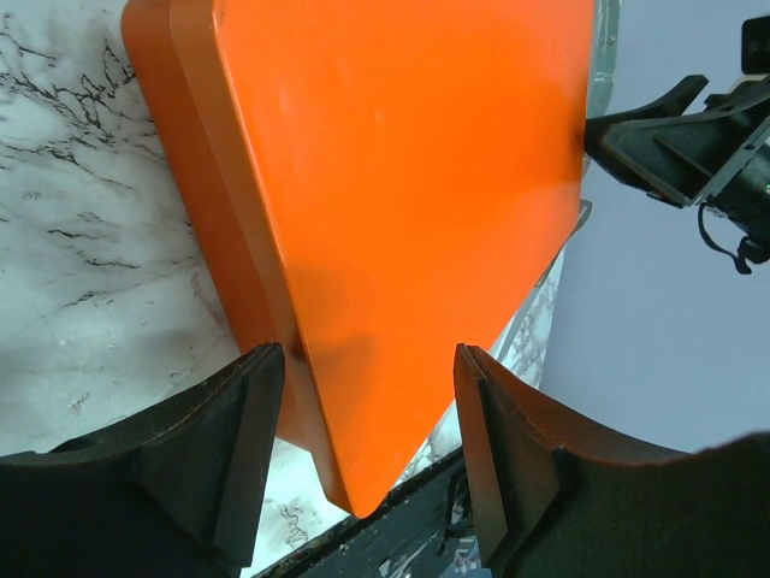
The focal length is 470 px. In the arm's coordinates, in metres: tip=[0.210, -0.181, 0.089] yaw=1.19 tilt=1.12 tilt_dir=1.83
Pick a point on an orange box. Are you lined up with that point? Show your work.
Orange box: pixel (375, 157)
Going straight down, the gripper lands at: (337, 346)
Gap right in the picture ~ 0.020 m
Gap up in the picture ~ 0.060 m
Picture right, in the arm's axes = (cos(yaw), sin(yaw)) = (cos(1.19), sin(1.19)) = (0.372, 0.928)
Picture up, in the arm's axes = (-sin(yaw), cos(yaw)) = (-0.928, 0.372)
Move = gap right * picture right + gap up * picture up = 0.020 * (0.372, 0.928) + 0.060 * (-0.928, 0.372) = (-0.048, 0.041) m
New position = tip + move = (0.210, -0.181) + (-0.048, 0.041) = (0.162, -0.140) m
Distance to move = sqrt((-0.048)**2 + 0.041**2) = 0.063 m
Lined up (within 0.02 m)? 0.063 >= 0.02, so no
